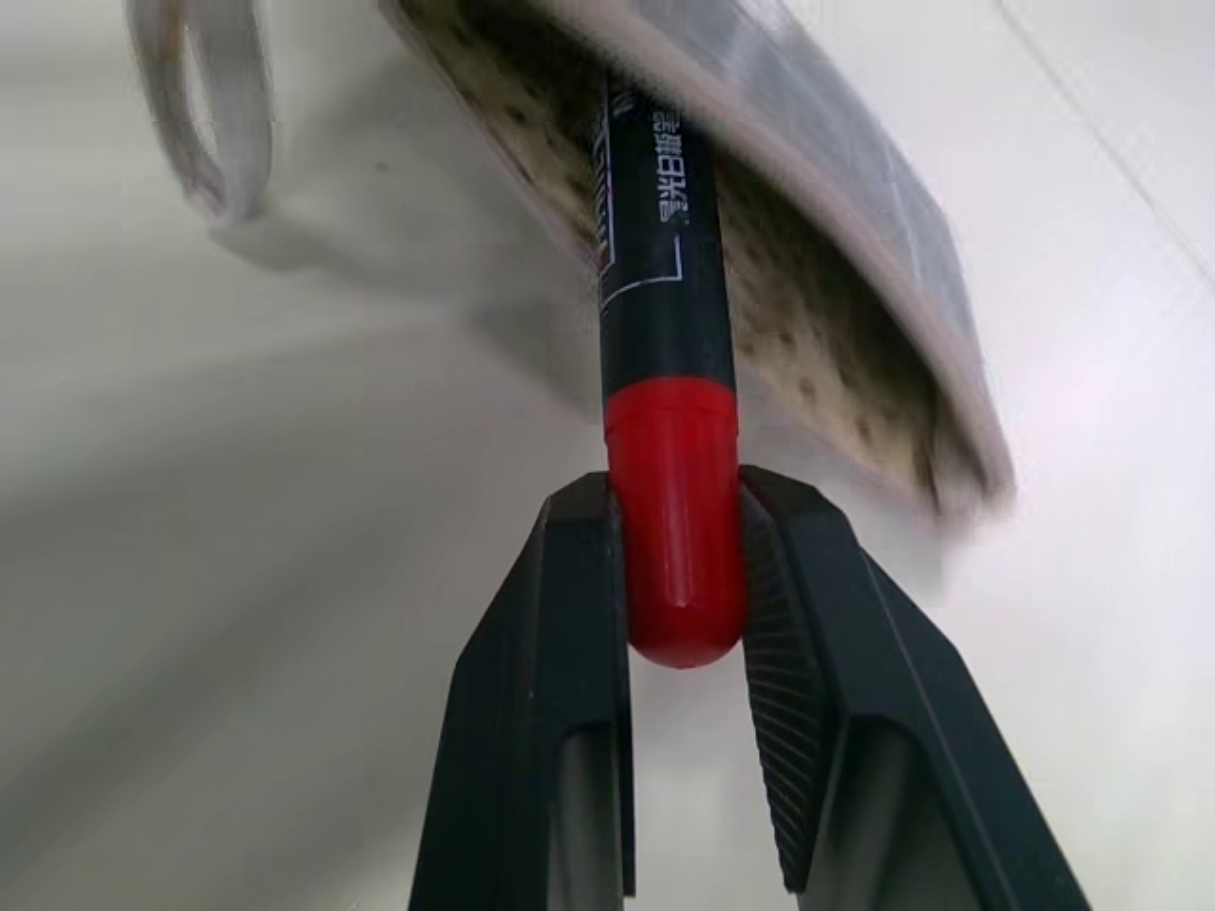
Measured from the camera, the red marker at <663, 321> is 9.9 cm away.
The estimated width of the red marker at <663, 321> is 1.8 cm.
